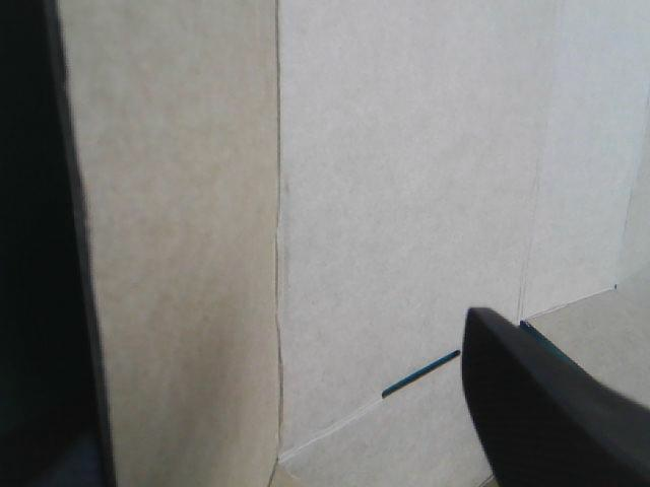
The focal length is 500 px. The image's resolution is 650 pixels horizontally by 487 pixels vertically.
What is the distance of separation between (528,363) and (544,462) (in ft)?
0.05

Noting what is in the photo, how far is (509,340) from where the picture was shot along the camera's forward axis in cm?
9.8

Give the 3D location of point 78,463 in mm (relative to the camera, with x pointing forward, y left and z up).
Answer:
(69, 33, -33)

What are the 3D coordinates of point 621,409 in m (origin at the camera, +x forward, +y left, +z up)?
(0.075, -0.044, -0.028)

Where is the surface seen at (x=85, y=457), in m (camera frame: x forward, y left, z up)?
(0.071, 0.033, -0.034)

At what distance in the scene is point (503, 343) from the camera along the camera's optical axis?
97mm

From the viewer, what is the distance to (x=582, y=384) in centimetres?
8.3

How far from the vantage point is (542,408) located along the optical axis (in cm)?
8.3

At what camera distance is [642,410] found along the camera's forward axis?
7.4 centimetres

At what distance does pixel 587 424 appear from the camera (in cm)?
7.1

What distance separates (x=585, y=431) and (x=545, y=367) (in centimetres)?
1.9

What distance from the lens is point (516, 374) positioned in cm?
9.2

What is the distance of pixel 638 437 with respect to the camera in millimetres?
67

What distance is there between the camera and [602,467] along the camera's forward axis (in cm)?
6.5
